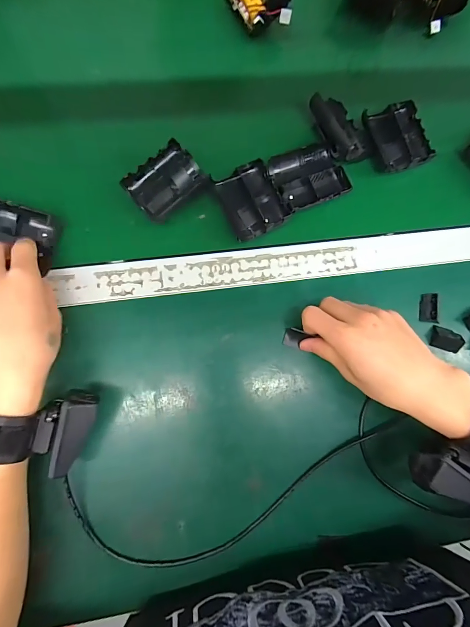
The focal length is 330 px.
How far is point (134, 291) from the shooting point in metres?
0.357

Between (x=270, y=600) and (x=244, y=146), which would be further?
(x=244, y=146)

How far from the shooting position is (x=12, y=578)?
0.260 m

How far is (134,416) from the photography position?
13.21 inches

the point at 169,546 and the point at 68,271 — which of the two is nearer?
the point at 169,546

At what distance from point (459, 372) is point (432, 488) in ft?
0.322

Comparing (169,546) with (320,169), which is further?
(320,169)

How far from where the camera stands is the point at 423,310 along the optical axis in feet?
1.239

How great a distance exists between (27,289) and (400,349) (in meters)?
0.317

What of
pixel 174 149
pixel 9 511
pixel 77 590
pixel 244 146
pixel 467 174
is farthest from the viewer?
pixel 244 146

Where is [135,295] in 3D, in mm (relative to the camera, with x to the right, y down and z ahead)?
(-108, -19, 356)

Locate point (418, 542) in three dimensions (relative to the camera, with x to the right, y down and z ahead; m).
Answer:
(0.175, 0.219, 0.316)

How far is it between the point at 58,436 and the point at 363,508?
30.2 cm

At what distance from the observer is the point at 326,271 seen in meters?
0.378

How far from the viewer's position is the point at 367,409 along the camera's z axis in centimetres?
35.5

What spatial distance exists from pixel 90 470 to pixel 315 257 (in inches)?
12.96

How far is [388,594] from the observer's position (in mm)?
240

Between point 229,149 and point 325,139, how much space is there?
0.520 m

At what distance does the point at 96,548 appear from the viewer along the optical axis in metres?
0.308

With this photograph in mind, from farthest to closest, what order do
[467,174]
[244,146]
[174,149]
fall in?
[244,146] → [467,174] → [174,149]

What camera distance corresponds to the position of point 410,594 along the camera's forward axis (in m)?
0.237

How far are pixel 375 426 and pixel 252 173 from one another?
1.009 feet

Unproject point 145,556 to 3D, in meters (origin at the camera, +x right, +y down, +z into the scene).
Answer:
(-0.084, 0.229, 0.312)
